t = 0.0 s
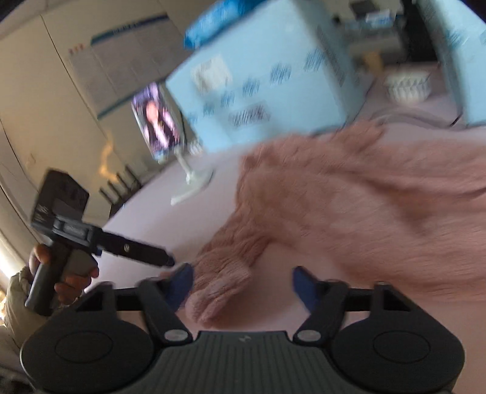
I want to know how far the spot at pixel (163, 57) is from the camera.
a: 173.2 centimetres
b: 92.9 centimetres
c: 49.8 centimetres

a: 173.2 centimetres

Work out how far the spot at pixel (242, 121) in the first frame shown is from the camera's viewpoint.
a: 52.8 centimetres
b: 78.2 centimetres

a: 52.8 centimetres

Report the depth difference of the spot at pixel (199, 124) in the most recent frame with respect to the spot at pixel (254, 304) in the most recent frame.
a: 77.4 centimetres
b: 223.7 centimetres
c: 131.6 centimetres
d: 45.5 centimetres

d: 45.5 centimetres

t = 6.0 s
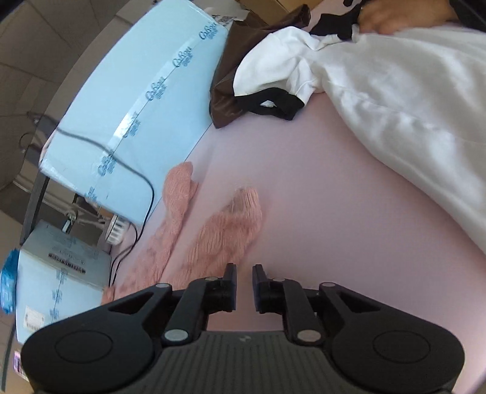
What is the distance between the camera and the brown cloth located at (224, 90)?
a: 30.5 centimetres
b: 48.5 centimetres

a: 30.5 centimetres

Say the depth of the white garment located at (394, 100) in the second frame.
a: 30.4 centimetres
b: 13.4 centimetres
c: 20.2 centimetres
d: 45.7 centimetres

b: 13.4 centimetres

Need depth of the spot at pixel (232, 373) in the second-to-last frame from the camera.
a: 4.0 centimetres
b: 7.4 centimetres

a: 4.0 centimetres

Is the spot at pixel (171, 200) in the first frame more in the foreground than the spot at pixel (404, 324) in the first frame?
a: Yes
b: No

b: No

